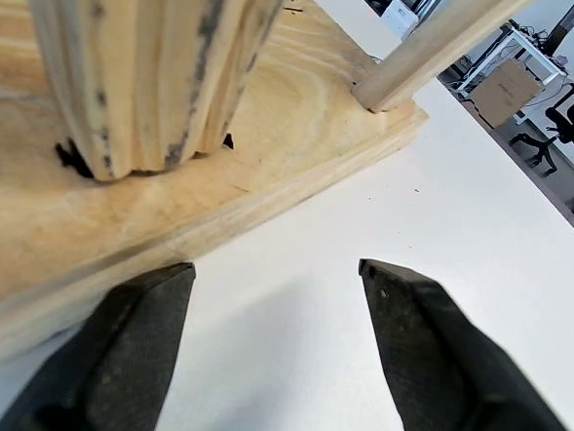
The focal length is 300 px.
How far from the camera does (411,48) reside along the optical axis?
0.579ft

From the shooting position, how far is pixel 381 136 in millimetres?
190

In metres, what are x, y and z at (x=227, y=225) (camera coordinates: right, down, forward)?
(-0.022, 0.004, 0.108)

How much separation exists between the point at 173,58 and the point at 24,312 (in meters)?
0.070

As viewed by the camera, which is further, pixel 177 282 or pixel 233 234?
pixel 233 234

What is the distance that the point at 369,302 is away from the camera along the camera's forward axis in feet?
0.299

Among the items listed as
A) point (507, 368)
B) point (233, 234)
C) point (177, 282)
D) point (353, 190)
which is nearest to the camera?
point (507, 368)

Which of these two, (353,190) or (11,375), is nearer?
(11,375)

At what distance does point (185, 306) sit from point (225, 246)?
37 millimetres

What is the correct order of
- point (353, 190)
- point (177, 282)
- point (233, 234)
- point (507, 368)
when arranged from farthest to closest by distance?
1. point (353, 190)
2. point (233, 234)
3. point (177, 282)
4. point (507, 368)

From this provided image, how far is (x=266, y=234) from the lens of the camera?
12.7 centimetres

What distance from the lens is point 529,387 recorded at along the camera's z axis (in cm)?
5.1

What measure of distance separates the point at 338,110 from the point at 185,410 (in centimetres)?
16.6

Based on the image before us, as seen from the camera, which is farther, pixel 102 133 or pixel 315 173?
pixel 315 173

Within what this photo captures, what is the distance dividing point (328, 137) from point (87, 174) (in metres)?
0.111

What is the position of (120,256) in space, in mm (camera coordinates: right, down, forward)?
(-45, 11, 79)

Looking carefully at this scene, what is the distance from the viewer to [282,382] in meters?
0.100

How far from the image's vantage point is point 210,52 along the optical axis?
0.239ft

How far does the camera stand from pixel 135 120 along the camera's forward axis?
75 mm

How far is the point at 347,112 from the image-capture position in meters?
0.186

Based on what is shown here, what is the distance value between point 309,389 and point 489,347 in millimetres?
67

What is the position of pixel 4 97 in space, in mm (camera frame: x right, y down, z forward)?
(-83, -34, 88)
